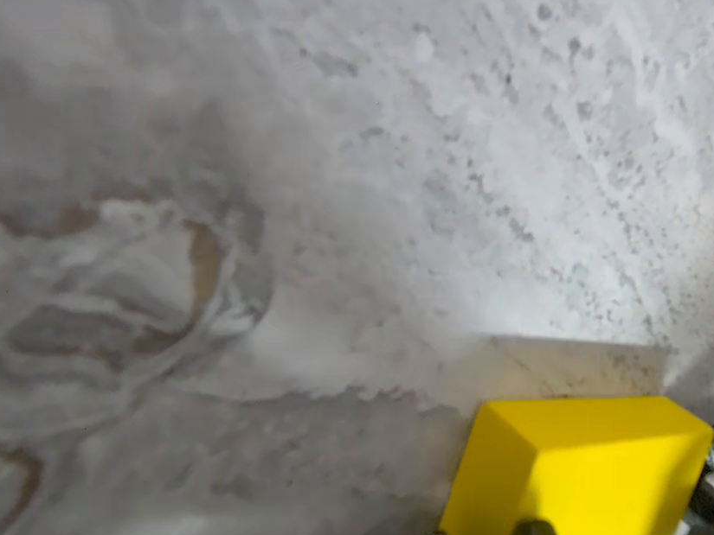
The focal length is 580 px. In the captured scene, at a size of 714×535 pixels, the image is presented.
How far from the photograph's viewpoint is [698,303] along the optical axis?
12.4cm

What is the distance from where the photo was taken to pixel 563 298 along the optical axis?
10.0 cm

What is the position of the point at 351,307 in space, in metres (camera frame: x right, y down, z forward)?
(0.000, 0.005, 0.080)

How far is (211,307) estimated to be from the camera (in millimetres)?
72

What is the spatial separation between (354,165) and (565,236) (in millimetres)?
43

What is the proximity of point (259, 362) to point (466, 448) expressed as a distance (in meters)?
0.04

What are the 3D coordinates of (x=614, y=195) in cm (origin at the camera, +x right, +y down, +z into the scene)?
(4.6, -1.2, 9.7)

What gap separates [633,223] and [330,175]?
0.06 metres

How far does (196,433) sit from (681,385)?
0.372ft

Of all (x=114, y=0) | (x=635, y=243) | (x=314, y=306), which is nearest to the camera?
(x=114, y=0)

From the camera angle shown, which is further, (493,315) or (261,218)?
(493,315)

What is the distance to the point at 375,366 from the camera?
86 mm

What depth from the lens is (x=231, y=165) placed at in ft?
0.22

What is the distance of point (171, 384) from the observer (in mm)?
73

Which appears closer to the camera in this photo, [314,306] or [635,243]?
[314,306]

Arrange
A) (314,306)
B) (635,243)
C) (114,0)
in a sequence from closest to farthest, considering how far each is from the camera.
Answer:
(114,0) → (314,306) → (635,243)

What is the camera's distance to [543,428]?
95 millimetres

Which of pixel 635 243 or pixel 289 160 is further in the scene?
pixel 635 243

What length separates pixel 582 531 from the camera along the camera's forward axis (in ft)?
0.33

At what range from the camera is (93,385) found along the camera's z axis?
0.227 feet

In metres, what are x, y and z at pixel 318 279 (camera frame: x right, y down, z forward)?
(-0.004, 0.001, 0.077)
